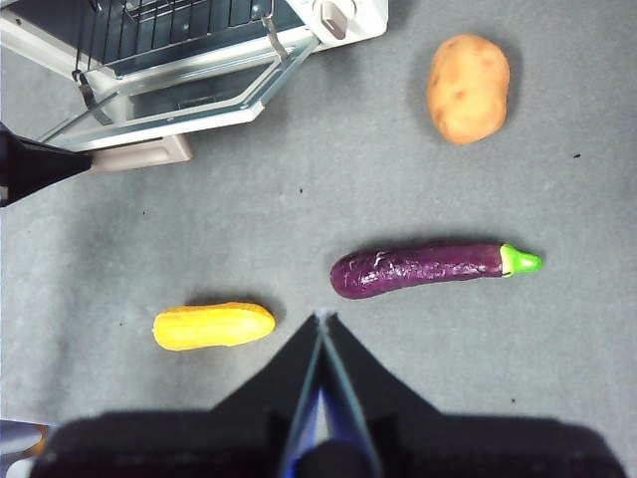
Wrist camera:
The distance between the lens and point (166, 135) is 13.9 in.
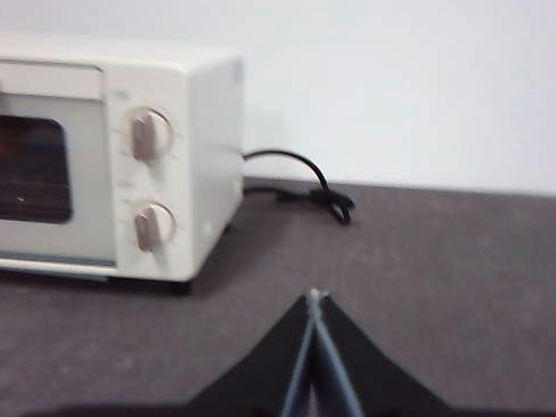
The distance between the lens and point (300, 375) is 3.8 in.
